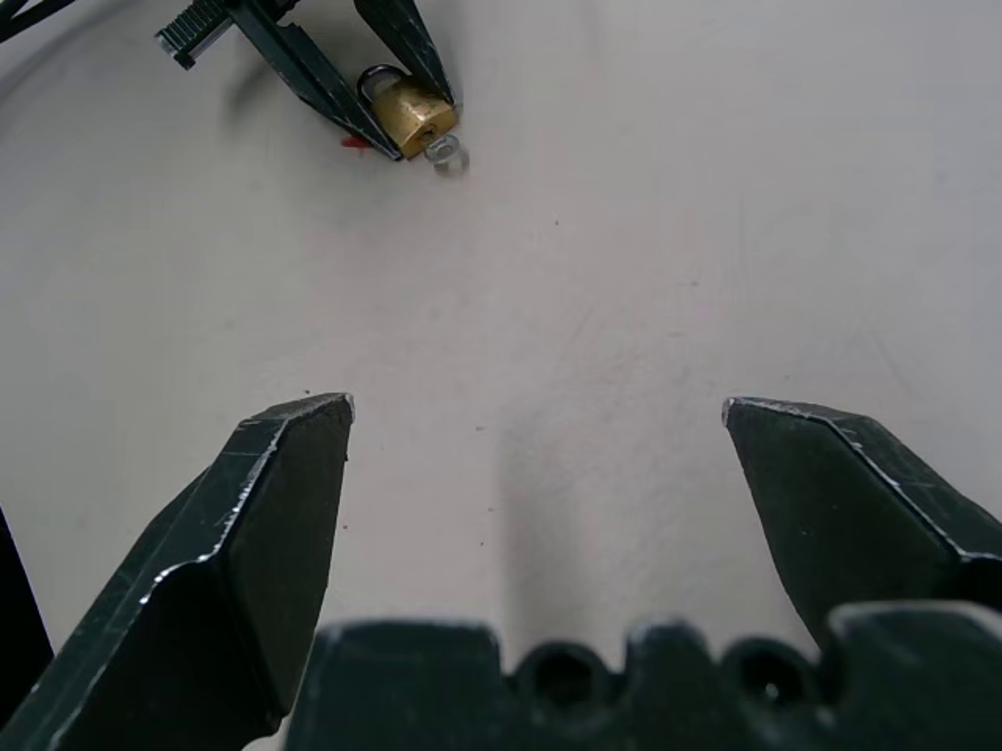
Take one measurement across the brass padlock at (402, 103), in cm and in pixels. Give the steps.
Physical size ≈ 1.9 cm
Edges: (379, 122), (425, 87)
Apparent size = √((425 − 379)² + (122 − 87)²) = 58 px
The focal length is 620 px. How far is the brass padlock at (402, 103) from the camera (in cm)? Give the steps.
Depth = focal length × physical size ÷ apparent size = 620 × 1.9 ÷ 58 = 20.3 cm
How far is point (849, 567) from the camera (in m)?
0.071
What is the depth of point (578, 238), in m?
0.187
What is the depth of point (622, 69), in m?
0.206
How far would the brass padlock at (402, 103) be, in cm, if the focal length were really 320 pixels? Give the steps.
Depth = focal length × physical size ÷ apparent size = 320 × 1.9 ÷ 58 = 10.5 cm
